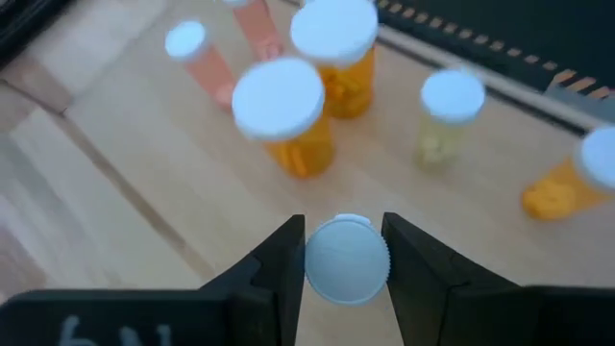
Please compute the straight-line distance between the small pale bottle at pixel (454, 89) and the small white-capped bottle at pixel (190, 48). 144 mm
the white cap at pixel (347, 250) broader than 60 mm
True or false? False
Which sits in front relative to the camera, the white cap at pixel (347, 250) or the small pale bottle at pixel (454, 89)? The white cap
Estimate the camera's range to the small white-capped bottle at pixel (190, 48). 180 mm
